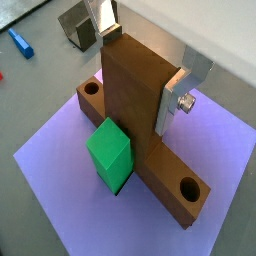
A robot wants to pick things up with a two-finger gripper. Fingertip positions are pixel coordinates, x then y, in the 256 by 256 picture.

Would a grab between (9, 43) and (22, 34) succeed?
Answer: Yes

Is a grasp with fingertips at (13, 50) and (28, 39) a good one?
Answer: Yes

